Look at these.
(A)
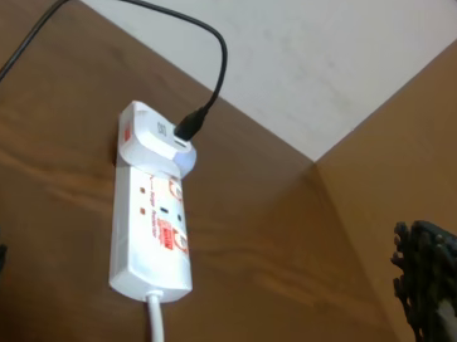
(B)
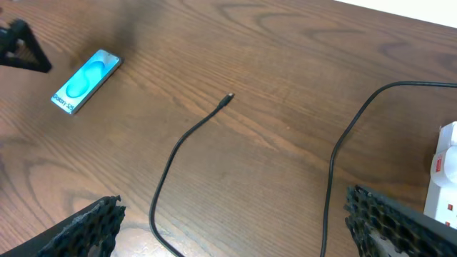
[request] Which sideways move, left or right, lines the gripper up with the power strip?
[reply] Right
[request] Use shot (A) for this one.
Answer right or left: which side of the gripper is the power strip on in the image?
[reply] Left
